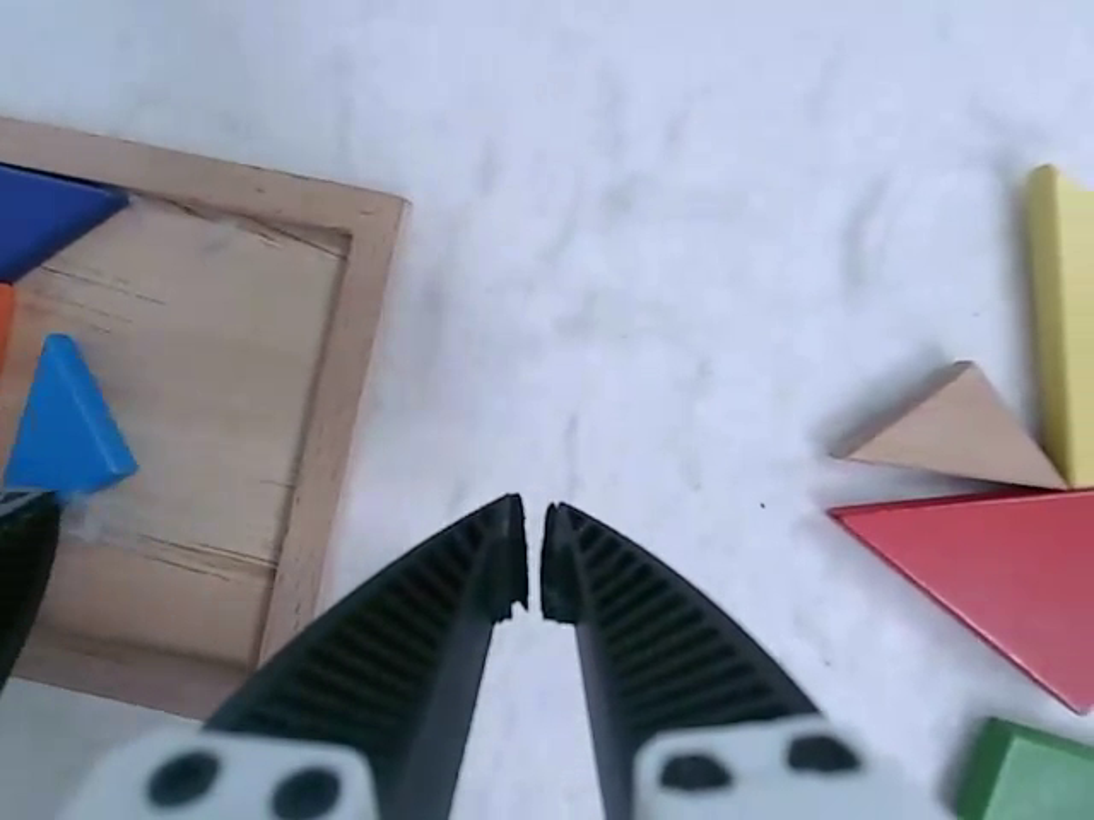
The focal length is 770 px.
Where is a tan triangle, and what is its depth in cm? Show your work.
Position in the image: (958, 436)
Edges: (946, 473), (963, 360)
Apparent span = √((963 − 946)² + (473 − 360)²) = 114 px
Real span ≈ 2.4 cm
Distance = focal length × real span ÷ apparent span = 770 × 2.4 ÷ 114 = 16.2 cm
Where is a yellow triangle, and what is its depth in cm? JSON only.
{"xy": [1060, 327], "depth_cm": 15.8}
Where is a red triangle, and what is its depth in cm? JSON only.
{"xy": [992, 566], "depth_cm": 16.0}
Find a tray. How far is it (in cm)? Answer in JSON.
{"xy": [334, 429], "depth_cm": 17.1}
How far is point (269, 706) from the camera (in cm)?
8.4
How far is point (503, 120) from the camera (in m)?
0.169
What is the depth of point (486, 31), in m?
0.169
